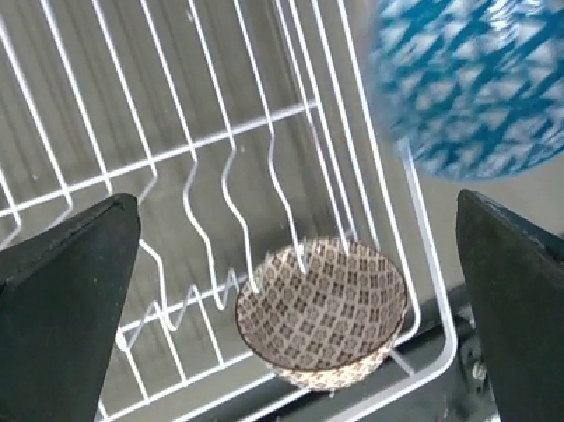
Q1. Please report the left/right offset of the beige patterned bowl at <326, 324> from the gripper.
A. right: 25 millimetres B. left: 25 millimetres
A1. A

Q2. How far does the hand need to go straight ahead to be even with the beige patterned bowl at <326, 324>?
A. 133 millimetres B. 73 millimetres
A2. B

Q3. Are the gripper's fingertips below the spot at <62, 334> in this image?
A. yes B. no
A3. B

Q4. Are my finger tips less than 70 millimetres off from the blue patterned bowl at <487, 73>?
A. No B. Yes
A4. A

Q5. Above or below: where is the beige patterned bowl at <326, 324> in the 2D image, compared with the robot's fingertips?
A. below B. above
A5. A

